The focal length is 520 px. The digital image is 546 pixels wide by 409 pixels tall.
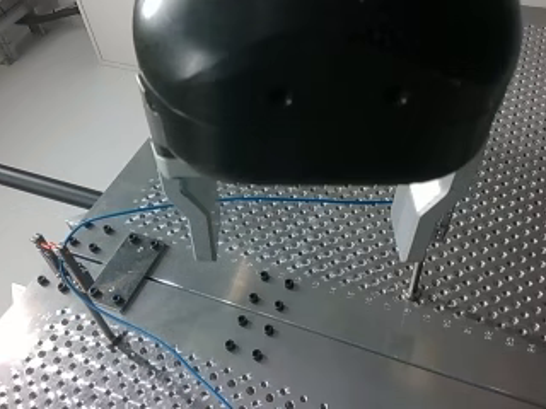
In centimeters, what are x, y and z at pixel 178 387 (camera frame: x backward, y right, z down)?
(-50.2, -9.3, 17.9)

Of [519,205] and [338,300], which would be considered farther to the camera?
[519,205]

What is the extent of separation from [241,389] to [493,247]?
0.321 m

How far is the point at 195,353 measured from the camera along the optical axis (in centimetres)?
52.6

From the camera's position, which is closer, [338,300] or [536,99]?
[338,300]

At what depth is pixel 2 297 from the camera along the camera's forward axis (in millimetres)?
1439

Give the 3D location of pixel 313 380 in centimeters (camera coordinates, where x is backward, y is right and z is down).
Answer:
(-49.8, 3.9, 17.1)

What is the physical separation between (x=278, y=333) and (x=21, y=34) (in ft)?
7.302

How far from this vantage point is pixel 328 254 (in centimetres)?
59.6

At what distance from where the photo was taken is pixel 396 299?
551 millimetres

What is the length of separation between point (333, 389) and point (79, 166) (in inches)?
58.15

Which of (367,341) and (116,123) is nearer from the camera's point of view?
(367,341)

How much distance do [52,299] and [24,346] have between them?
6.0 centimetres

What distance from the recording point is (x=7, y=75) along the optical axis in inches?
84.29

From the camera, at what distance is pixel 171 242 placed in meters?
0.624

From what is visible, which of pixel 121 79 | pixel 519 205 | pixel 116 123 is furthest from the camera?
pixel 121 79

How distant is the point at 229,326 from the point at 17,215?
1.327m

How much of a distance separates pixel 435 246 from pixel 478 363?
0.468ft

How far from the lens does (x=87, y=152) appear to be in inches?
70.40

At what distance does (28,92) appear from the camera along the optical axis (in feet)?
6.722

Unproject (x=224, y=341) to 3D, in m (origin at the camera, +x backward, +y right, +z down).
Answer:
(-0.531, -0.050, 0.142)

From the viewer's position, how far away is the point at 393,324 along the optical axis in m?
0.532

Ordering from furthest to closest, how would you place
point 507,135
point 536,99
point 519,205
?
point 536,99, point 507,135, point 519,205
